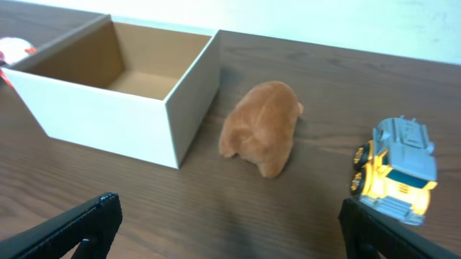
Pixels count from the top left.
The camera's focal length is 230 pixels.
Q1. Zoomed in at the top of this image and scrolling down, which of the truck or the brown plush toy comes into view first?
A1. The brown plush toy

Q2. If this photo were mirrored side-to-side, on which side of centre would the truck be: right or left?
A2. Left

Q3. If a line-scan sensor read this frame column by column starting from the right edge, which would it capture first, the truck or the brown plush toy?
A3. The truck

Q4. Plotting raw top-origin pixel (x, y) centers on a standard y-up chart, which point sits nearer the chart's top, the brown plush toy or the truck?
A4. The truck

